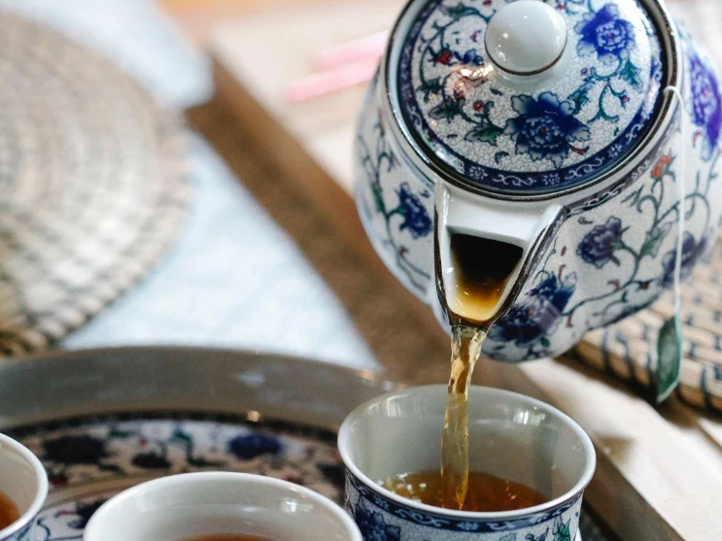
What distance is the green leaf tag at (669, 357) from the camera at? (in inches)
19.6 in
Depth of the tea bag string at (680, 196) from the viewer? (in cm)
44.9 cm
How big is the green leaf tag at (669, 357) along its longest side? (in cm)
2.7 cm
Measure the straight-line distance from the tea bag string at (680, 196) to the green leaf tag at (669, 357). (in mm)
69 mm
